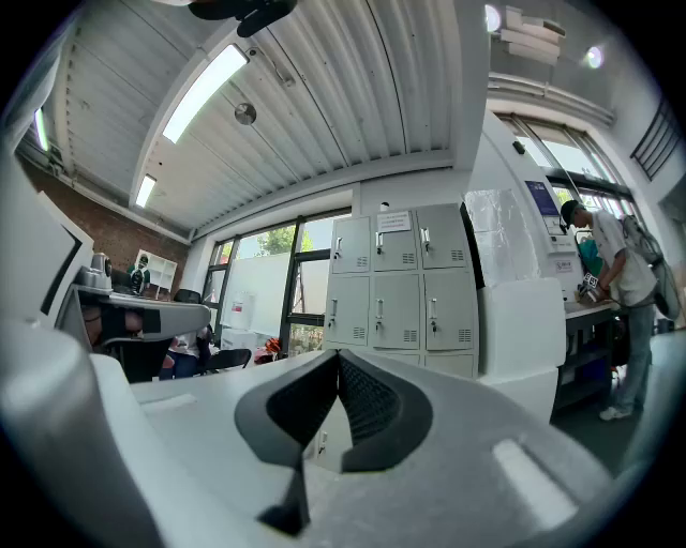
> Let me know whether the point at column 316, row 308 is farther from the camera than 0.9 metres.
yes
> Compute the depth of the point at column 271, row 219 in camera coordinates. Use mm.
2560
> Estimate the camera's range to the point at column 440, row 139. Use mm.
1343
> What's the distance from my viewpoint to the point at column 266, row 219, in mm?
2570
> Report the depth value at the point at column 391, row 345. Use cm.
82.0
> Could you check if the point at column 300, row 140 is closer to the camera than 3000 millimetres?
yes
